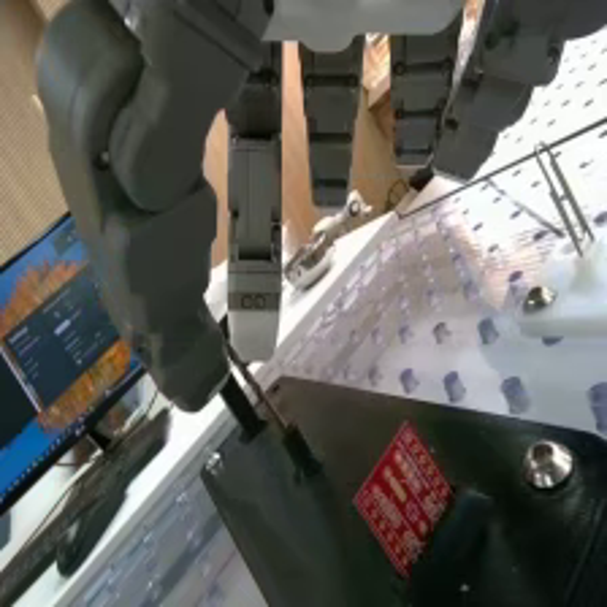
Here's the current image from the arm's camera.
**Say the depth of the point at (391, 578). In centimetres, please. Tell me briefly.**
Maybe 8.5 centimeters.

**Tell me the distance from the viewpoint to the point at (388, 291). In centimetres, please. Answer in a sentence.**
The camera is 25.1 centimeters from the point at (388, 291).

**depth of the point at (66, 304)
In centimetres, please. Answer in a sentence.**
The point at (66, 304) sits about 81.5 centimeters away.

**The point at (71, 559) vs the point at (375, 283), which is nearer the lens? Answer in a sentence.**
The point at (375, 283) is closer.

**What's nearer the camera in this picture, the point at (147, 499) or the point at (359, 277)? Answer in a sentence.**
The closer one is the point at (359, 277).

